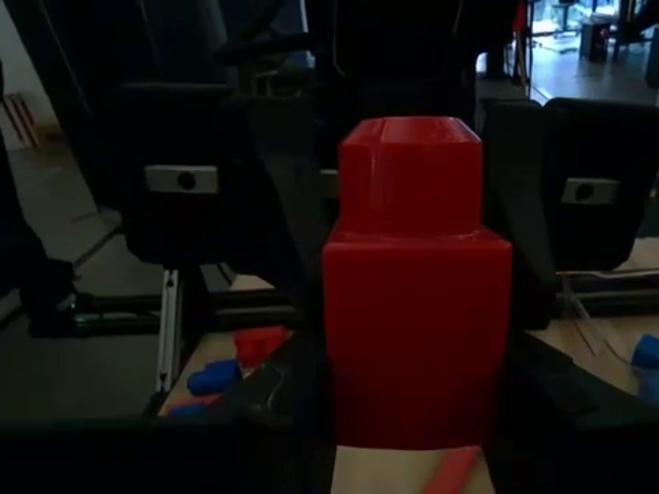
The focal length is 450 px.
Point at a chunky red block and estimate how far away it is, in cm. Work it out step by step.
Location: (415, 261)
Edges: (417, 118), (417, 448)
Apparent span = 448 − 118 = 330 px
True span ≈ 6.2 cm
Depth = focal length × true span / apparent span = 450 × 6.2 / 330 = 8.5 cm
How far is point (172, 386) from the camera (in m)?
0.551
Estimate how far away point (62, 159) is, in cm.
463.8
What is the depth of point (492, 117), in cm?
13.5
